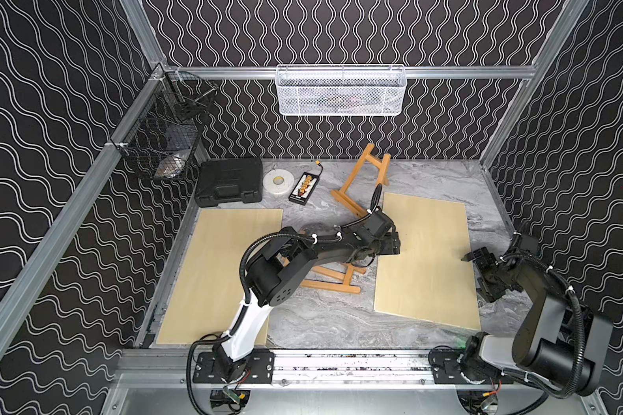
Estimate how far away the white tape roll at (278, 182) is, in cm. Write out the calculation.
True span ≈ 12.5 cm
Endpoints: (262, 182), (294, 182)
Span in the image = 294 - 262 = 32 px
Focal length ≈ 290 px
Distance = focal length * true span / span in the image = 290 * 12.5 / 32 = 113.3 cm
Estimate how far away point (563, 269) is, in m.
0.836
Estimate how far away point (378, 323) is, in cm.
83.4
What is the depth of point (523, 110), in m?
1.034
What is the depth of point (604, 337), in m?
0.425
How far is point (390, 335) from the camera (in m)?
0.814
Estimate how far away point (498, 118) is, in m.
1.103
